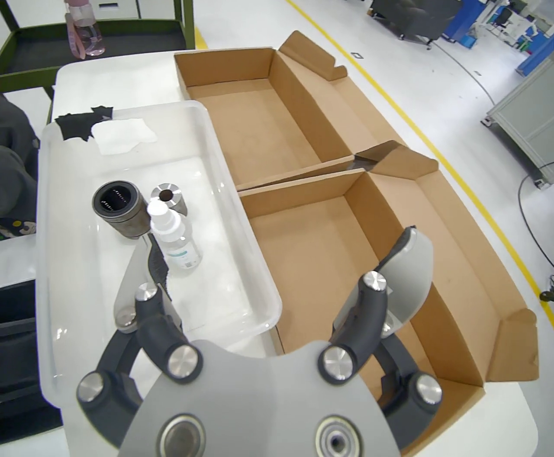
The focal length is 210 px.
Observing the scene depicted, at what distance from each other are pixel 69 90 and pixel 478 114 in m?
3.285

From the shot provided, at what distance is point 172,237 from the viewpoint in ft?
0.631

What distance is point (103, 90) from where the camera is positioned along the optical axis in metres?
0.395

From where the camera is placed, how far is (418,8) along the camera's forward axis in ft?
6.930

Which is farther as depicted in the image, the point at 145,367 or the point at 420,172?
the point at 420,172

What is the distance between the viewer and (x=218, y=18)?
1.763 meters

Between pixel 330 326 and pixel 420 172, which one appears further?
pixel 420 172

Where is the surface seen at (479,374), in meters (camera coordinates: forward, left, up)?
(0.215, -0.253, -0.185)

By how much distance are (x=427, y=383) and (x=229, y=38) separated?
2227 millimetres

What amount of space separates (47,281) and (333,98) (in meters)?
0.574

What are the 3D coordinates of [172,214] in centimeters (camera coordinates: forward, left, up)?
(17.9, 8.4, 0.5)

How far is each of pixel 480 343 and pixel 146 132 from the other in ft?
1.787

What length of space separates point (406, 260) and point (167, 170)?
35.7cm

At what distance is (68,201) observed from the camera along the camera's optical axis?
10.00 inches

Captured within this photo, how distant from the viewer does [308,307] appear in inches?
11.11

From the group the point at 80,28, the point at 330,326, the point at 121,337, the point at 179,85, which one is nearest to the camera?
the point at 121,337

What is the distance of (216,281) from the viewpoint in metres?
0.284

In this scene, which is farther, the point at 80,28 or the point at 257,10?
the point at 257,10

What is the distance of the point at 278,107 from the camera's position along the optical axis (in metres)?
0.447

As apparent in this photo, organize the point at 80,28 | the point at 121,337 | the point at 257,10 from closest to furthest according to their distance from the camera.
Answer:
the point at 121,337
the point at 80,28
the point at 257,10

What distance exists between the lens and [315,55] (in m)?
0.481

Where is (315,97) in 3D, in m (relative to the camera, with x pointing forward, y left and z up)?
(0.381, -0.087, 0.231)

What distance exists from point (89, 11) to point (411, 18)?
10.896 feet
